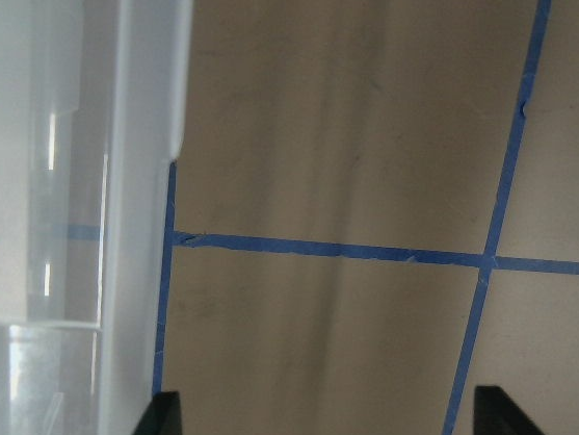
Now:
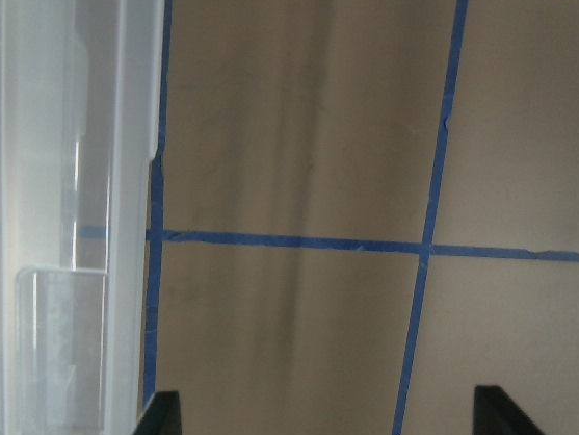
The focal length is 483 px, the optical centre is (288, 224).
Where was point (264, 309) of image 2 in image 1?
[292, 329]
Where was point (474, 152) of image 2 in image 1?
[554, 146]
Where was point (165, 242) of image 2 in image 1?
[176, 248]
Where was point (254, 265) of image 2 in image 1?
[282, 277]
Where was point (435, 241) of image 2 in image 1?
[499, 253]
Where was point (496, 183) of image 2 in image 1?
[576, 185]
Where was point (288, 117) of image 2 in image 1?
[333, 95]
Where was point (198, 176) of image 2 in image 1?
[218, 166]
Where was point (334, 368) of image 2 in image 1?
[371, 399]
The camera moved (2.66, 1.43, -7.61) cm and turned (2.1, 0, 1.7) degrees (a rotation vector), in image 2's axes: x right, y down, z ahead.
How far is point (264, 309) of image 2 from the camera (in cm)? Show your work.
Same point in image 1: (292, 329)
Lens distortion: small
Corrected for the turn = (292, 329) rotated by (-2.1, 0, -1.7) degrees = (295, 348)
Shift in y = 348 - 309 = 39 px
Pixels from centre = 348 - 224 = 124 px
Depth = (focal length · move down - pixels from centre · move ahead) / shift = (483 · 1.43 - 124 · (-7.61)) / 39 = (690.69 - (-943.64)) / 39 = 1634.33 / 39 = 41.9 cm
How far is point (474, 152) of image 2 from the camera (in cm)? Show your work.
Same point in image 1: (554, 146)
Lens distortion: small
Corrected for the turn = (554, 146) rotated by (-2.1, 0, -1.7) degrees = (550, 156)
Shift in x = 550 - 474 = 76 px
Pixels from centre = 550 - 288 = 262 px
Depth = (focal length · move right - pixels from centre · move ahead) / shift = (483 · 2.66 - 262 · (-7.61)) / 76 = (1284.78 - (-1993.82)) / 76 = 3278.6 / 76 = 43.1 cm
